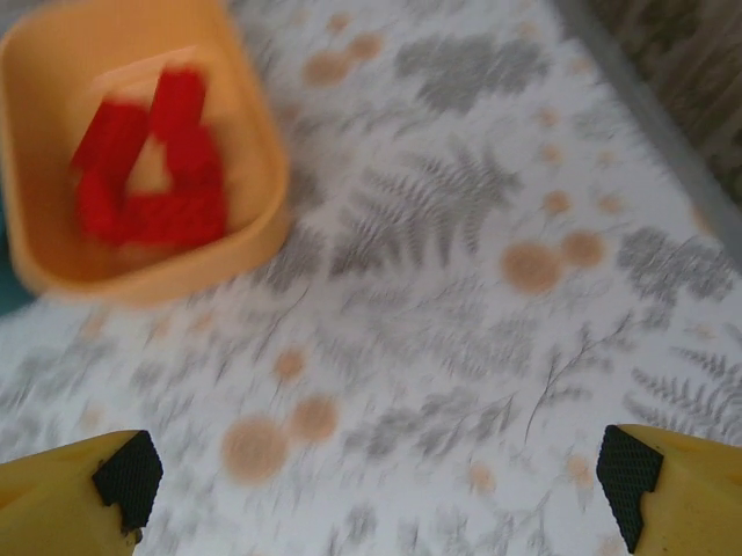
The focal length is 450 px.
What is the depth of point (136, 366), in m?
0.295
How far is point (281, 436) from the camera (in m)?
0.277
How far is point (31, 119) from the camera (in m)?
0.313
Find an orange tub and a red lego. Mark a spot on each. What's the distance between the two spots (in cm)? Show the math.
Orange tub: at (73, 52), depth ≈ 34.7 cm
Red lego: at (179, 99), depth ≈ 35.0 cm
Difference in the image plane ≈ 8.8 cm
Depth difference = 35.0 − 34.7 = 0.3 cm
Total distance = √(difference in the image plane² + depth difference²) = √(8.8² + 0.3²) = 8.8 cm
